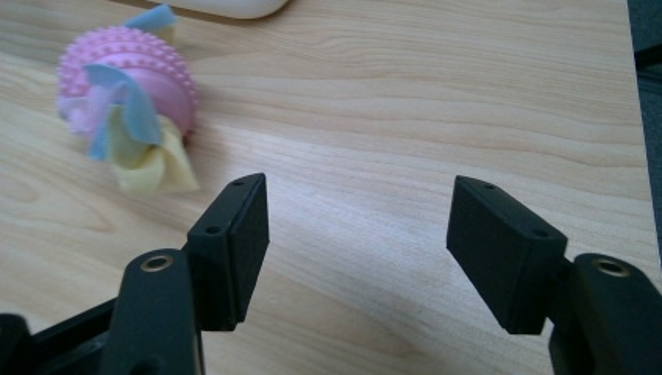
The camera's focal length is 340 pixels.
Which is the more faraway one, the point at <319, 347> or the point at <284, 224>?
point at <284, 224>
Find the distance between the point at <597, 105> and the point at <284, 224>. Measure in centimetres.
17.1
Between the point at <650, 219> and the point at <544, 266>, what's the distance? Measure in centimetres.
11.4
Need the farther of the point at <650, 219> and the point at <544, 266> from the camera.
point at <650, 219>
